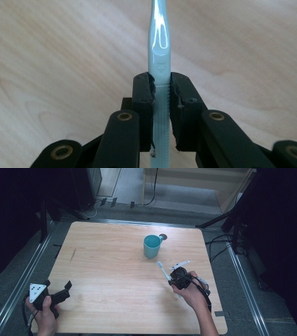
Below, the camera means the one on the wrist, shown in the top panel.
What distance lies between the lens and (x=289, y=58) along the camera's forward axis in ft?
0.54

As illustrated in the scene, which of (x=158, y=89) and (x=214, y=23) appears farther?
(x=214, y=23)

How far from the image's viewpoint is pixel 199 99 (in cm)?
7.8

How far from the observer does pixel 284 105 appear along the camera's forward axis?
0.16 metres

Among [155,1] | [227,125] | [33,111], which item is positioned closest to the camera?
[227,125]

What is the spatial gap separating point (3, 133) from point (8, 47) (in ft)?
0.24

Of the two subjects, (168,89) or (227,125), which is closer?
(227,125)

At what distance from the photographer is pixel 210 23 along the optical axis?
6.49 inches

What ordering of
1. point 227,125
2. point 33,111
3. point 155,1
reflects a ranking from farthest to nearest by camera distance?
1. point 33,111
2. point 155,1
3. point 227,125

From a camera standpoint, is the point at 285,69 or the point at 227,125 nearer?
the point at 227,125

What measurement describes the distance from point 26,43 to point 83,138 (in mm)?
97

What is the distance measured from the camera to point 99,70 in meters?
0.16

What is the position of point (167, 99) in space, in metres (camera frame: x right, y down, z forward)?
(0.010, 0.009, 0.100)

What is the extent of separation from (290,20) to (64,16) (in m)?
0.21

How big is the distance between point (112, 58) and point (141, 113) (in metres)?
0.09

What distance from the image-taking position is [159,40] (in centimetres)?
9.3

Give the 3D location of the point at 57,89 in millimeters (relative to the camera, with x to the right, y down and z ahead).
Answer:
(-77, 5, 153)

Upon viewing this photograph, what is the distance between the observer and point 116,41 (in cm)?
15.9

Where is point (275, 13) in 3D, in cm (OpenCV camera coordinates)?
(11.9, -6.6, 16.9)

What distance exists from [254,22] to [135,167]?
174mm

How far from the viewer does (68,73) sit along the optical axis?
15.5 centimetres

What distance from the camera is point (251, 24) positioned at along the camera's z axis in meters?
0.17

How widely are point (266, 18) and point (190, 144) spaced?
154 mm
